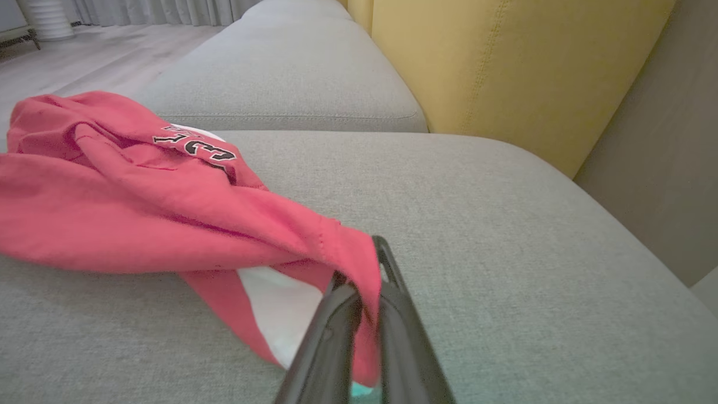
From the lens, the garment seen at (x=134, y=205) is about 16 centimetres away.
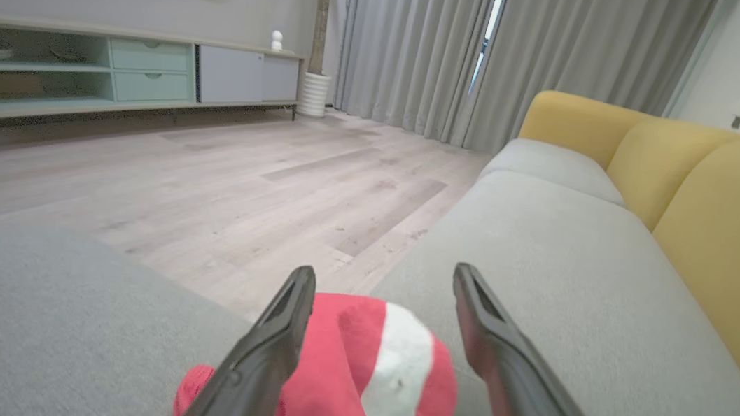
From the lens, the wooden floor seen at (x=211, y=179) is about 156 centimetres away.
